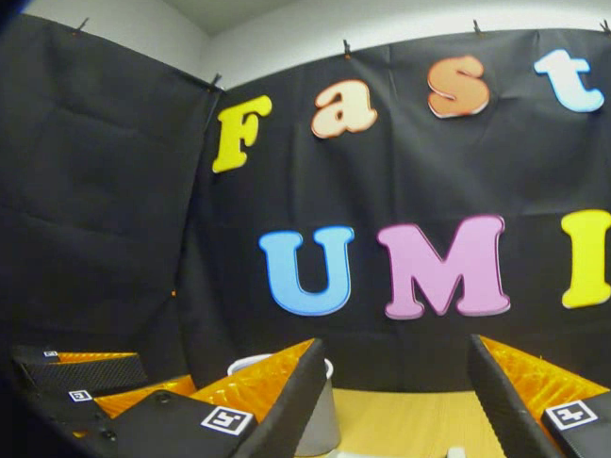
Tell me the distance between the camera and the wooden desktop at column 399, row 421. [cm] 51.3 cm
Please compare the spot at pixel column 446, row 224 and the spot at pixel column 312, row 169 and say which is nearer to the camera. The spot at pixel column 446, row 224
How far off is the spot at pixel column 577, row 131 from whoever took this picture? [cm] 38.5 cm
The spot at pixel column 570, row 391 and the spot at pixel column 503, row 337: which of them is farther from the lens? The spot at pixel column 503, row 337
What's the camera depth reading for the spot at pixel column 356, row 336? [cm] 61.0 cm
